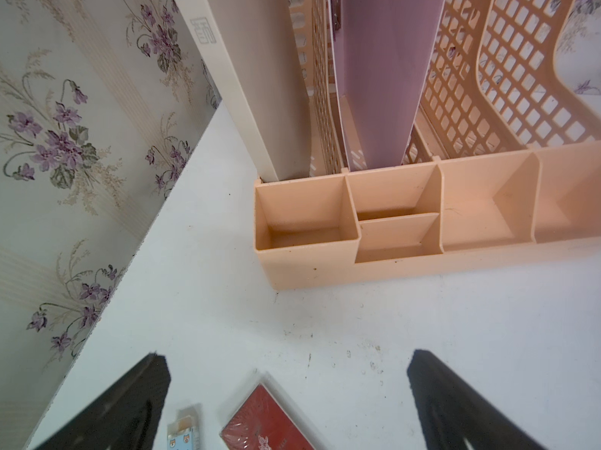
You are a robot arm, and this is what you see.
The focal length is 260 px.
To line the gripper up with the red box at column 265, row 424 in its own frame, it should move 0.019 m left and 0.144 m down.
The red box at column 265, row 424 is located 0.155 m from the end effector's fingertips.
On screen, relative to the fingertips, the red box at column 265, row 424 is lower.
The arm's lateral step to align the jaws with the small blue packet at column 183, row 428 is 0.093 m left.
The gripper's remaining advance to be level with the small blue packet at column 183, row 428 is 0.059 m.
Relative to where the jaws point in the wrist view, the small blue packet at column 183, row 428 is 0.165 m down.
